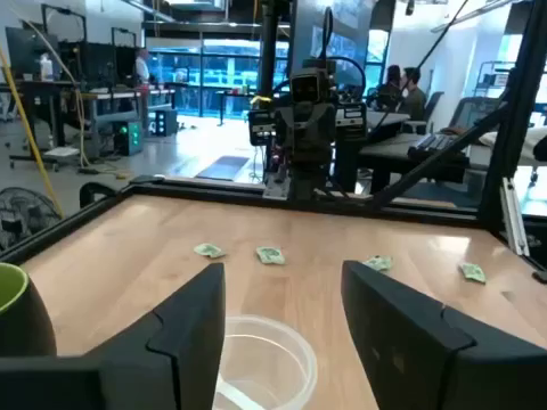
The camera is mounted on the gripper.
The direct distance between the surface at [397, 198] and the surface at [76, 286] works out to 0.66 m.
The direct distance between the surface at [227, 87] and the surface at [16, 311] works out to 4.95 m.
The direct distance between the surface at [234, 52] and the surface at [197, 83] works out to 0.63 m.
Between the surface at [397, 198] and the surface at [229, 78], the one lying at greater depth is the surface at [229, 78].
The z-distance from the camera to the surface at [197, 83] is 4.91 m.
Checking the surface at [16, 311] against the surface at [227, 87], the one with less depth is the surface at [16, 311].
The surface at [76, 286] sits 0.43 m from the camera.
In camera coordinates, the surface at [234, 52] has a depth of 4.77 m.
